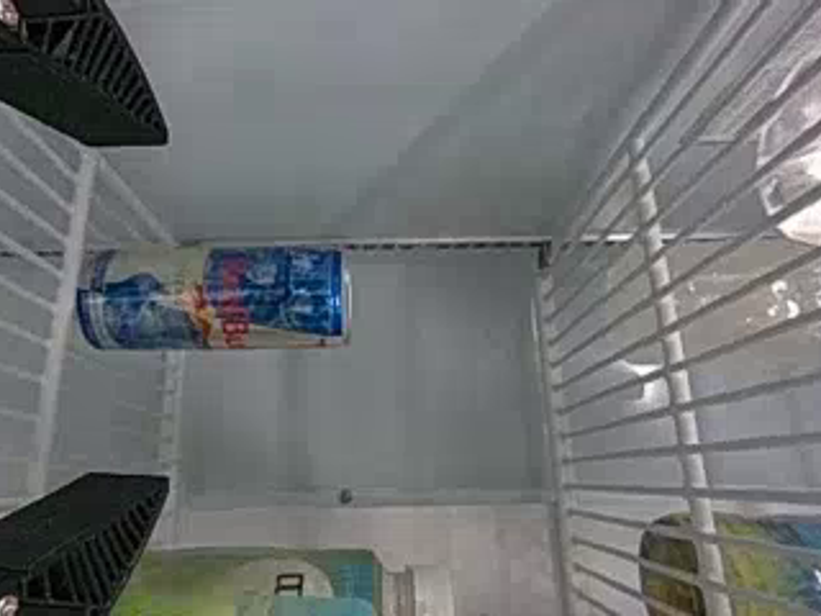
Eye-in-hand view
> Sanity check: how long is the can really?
Around 13 centimetres.
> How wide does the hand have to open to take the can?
Around 5 centimetres.
